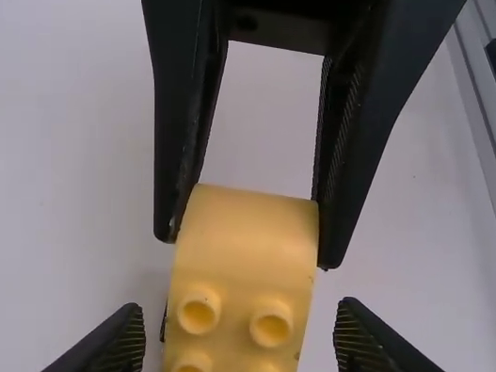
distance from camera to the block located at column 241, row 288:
8 cm
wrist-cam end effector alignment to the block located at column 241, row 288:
left: 0 cm, up: 2 cm
